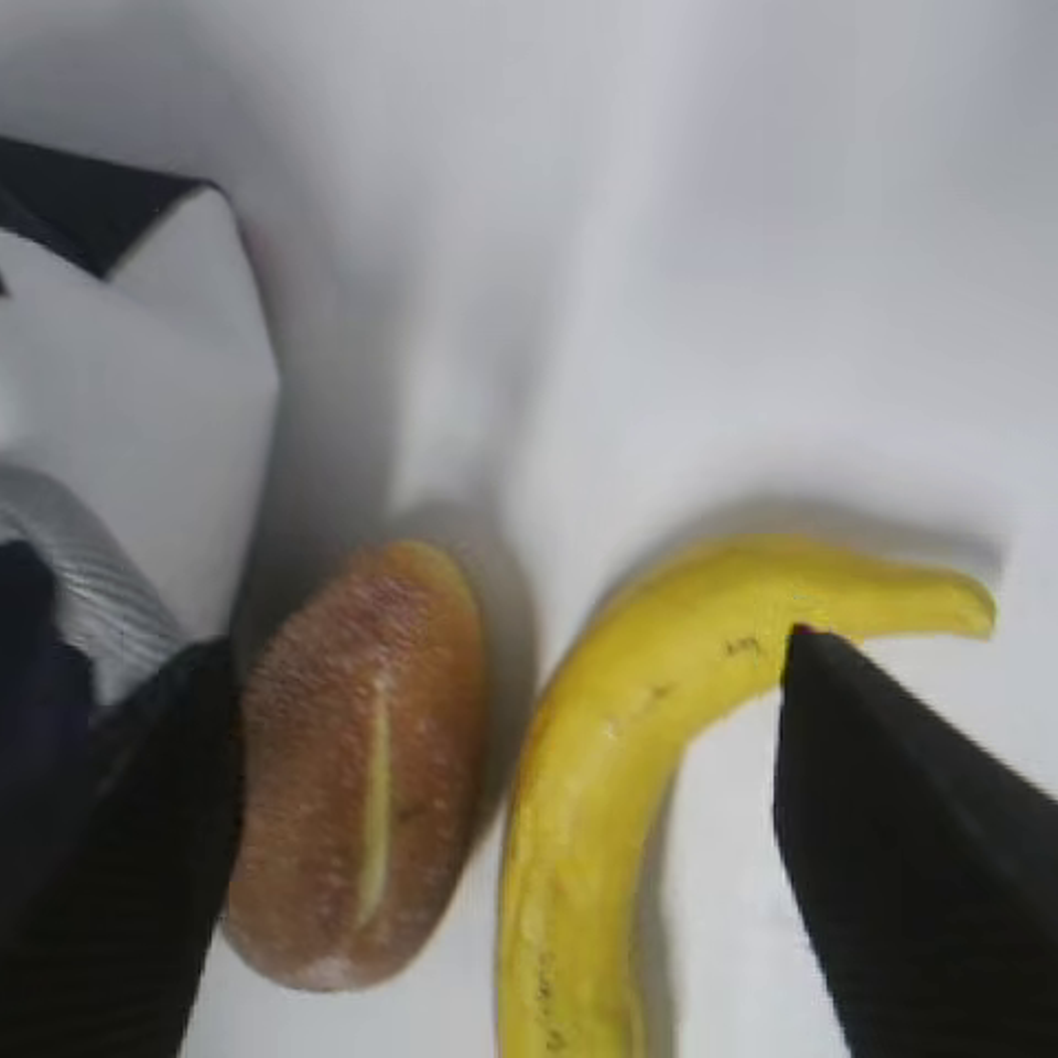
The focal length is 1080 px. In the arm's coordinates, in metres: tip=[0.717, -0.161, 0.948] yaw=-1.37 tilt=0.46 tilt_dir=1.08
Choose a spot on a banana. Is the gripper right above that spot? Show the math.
Banana: at (691, 644)
Spot straight below the gripper: (716, 515)
Error right in the picture ≈ 0.001 m
Error up in the picture ≈ -0.023 m
Picture right, in the arm's axes = (cos(yaw), sin(yaw)) = (cos(-1.37), sin(-1.37)) = (0.199, -0.980)
Picture up, in the arm's axes = (-sin(yaw), cos(yaw)) = (0.980, 0.199)
Move = error right × picture right + error up × picture up = 0.001 × (0.199, -0.980) + (-0.023) × (0.980, 0.199) = (-0.022, -0.006) m
Target = tip + move = (0.717, -0.161) + (-0.022, -0.006) = (0.695, -0.167) m
Distance to move = √((-0.022)² + (-0.006)²) = 0.023 m
Lined up (within 0.02 m)? 0.023 ≥ 0.02, so no
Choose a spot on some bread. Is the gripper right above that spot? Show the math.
Bread: at (366, 693)
Spot straight below the gripper: (716, 515)
Error right in the picture ≈ -0.069 m
Error up in the picture ≈ -0.036 m
Picture right, in the arm's axes = (cos(yaw), sin(yaw)) = (cos(-1.37), sin(-1.37)) = (0.199, -0.980)
Picture up, in the arm's axes = (-sin(yaw), cos(yaw)) = (0.980, 0.199)
Move = error right × picture right + error up × picture up = -0.069 × (0.199, -0.980) + (-0.036) × (0.980, 0.199) = (-0.049, 0.060) m
Target = tip + move = (0.717, -0.161) + (-0.049, 0.060) = (0.668, -0.101) m
Distance to move = √((-0.049)² + 0.060²) = 0.077 m
Lined up (within 0.02 m)? 0.077 ≥ 0.02, so no
